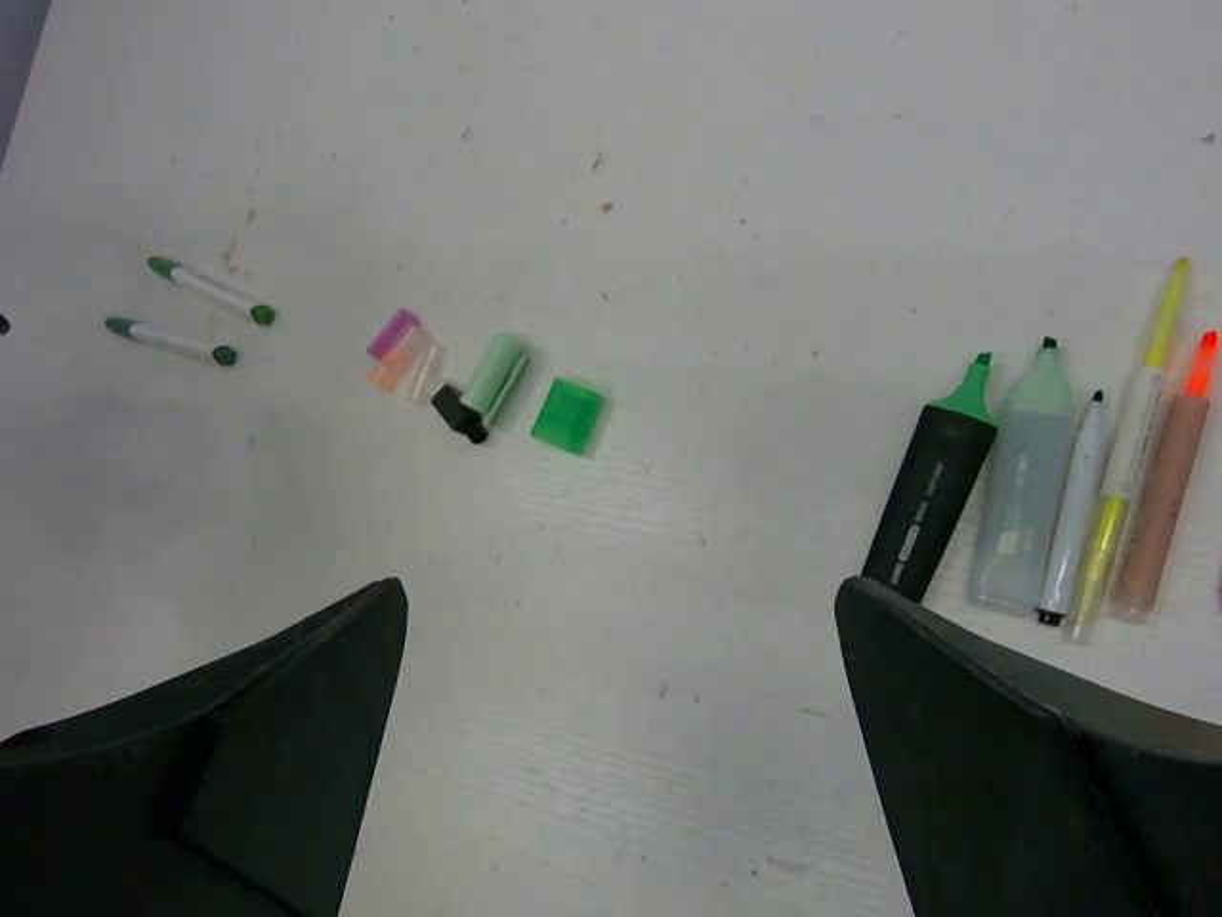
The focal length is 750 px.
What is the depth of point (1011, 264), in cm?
29.6
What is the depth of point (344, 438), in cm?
41.2
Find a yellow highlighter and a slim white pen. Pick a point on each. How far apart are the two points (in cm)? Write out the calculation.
Yellow highlighter: at (1142, 390), depth ≈ 26.4 cm
Slim white pen: at (1089, 459), depth ≈ 26.5 cm
Offset in the image plane ≈ 3.0 cm
Depth offset = 26.5 − 26.4 = 0.1 cm
Straight-line distance = √(offset in the image plane² + depth offset²) = √(3.0² + 0.1²) = 3.0 cm
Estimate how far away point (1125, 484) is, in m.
0.260
